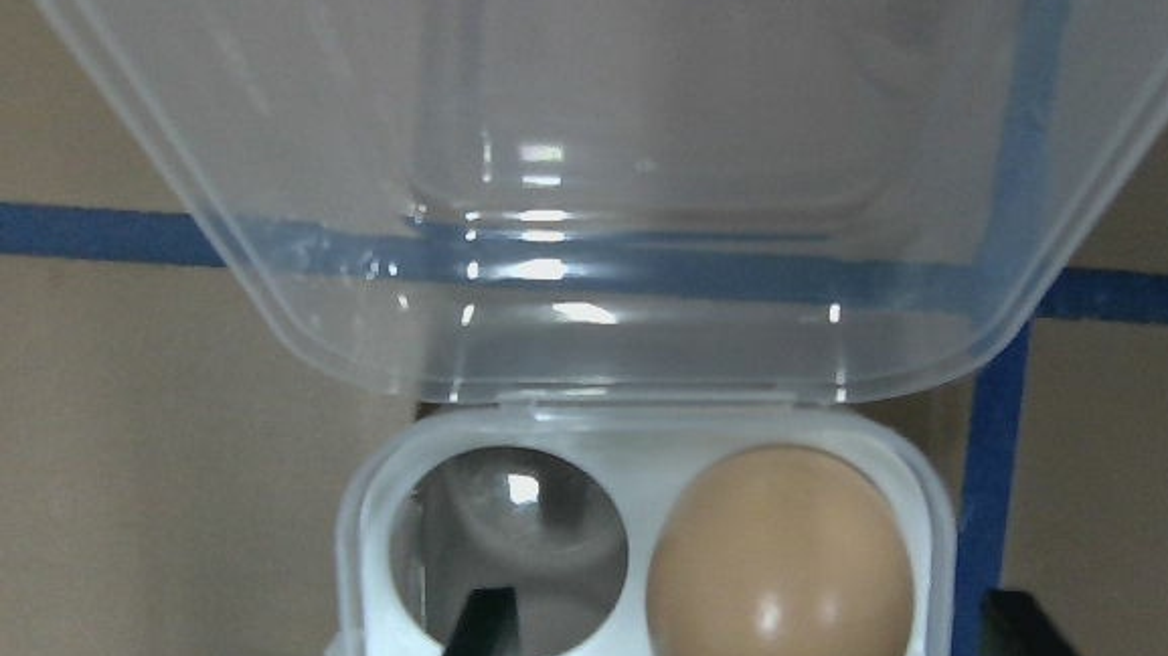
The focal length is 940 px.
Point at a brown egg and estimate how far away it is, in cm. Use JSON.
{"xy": [780, 578], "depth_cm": 13.2}
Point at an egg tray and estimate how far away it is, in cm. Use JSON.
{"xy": [644, 450], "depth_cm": 15.2}
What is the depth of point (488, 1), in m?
0.171
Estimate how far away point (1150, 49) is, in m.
0.175
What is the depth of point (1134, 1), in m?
0.174
